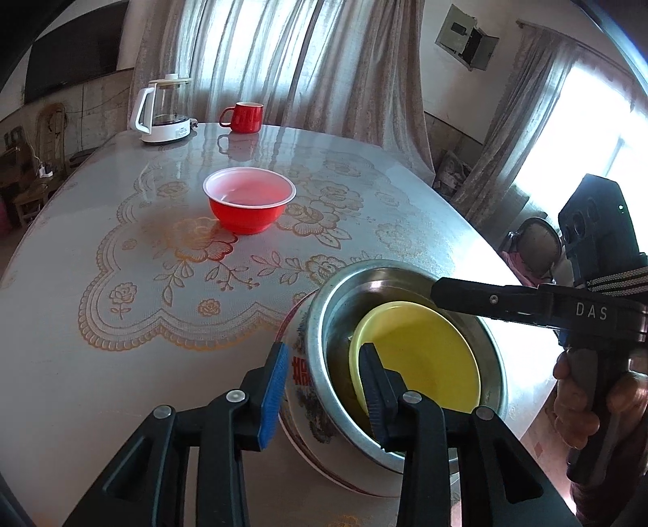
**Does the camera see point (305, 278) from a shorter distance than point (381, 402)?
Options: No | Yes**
No

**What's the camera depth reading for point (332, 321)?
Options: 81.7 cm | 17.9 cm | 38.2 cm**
17.9 cm

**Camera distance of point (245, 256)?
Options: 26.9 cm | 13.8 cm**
26.9 cm

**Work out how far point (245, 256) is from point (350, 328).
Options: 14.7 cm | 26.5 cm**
14.7 cm

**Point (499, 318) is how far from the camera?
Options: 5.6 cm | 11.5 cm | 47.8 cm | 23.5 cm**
11.5 cm

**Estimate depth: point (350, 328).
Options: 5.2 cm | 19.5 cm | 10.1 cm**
19.5 cm

